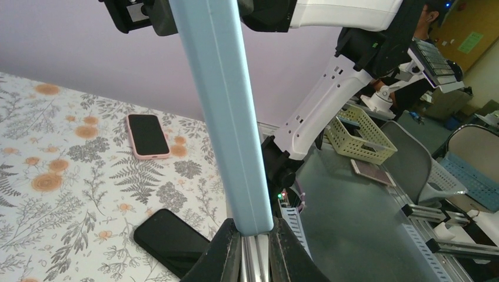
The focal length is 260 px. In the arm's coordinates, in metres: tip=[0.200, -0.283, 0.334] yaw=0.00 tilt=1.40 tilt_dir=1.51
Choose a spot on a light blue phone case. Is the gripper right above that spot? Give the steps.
Light blue phone case: at (220, 106)
Spot straight below the gripper: below the image
Offset right in the image ~ -0.027 m
Offset up in the image ~ -0.003 m
Image right, in the arm's axes = (cos(yaw), sin(yaw)) = (cos(0.00), sin(0.00)) = (1.000, 0.000)
Image up, in the arm's axes = (-sin(yaw), cos(yaw)) = (0.000, 1.000)
Move = offset right * image right + offset up * image up = -0.027 * (1.000, 0.000) + (-0.003) * (0.000, 1.000) = (-0.027, -0.003) m
Target = tip + move = (0.200, -0.283) + (-0.027, -0.003) = (0.173, -0.286) m
Distance to move = sqrt((-0.027)**2 + (-0.003)**2) = 0.027 m
Lined up (within 0.02 m)? 0.027 >= 0.02, so no
